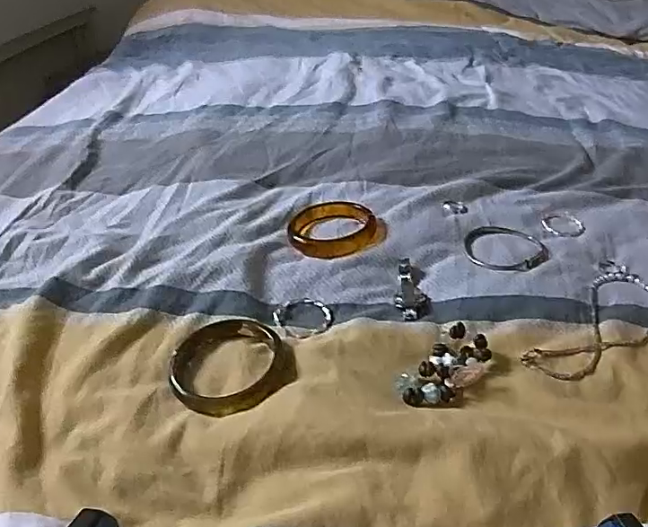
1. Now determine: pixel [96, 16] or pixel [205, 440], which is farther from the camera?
pixel [96, 16]
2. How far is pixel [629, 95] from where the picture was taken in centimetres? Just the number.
85.9
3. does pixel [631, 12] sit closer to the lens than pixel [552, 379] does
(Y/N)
N
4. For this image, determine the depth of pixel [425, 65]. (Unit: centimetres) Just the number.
97.7
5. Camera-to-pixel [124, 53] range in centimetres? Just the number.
125.0
